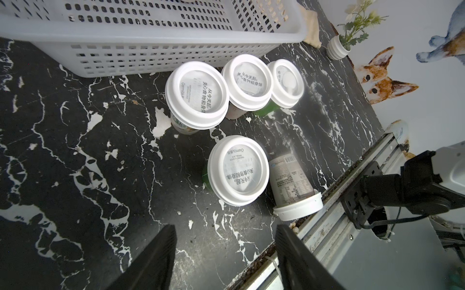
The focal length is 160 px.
the white slotted basket at (150, 33) forward distance from tips along the tool axis (centimeters): 9.5
the white slotted basket at (150, 33) left/right of gripper: left
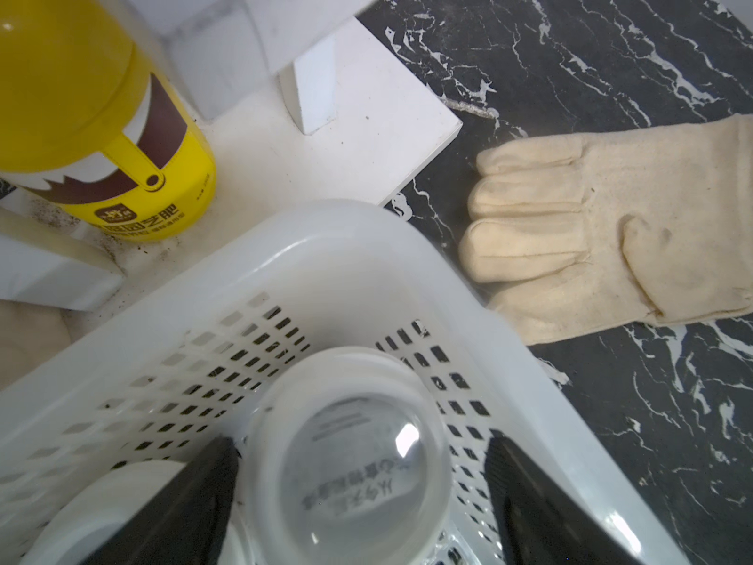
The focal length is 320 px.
the yellow bottle at (68, 122) forward distance from tips along the tool axis (centimeters): 4.3
the yellow bottle at (68, 122) left/right of gripper: left
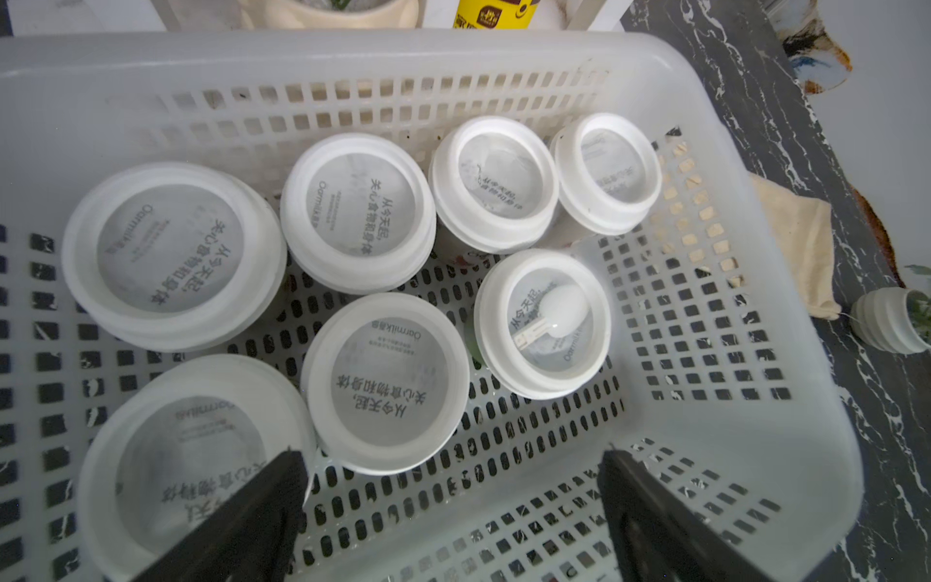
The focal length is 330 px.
the small white spoon at (560, 313) forward distance from tips along the tool axis (centimeters): 8.0
the small white spoon at (560, 313) left/right of gripper: right
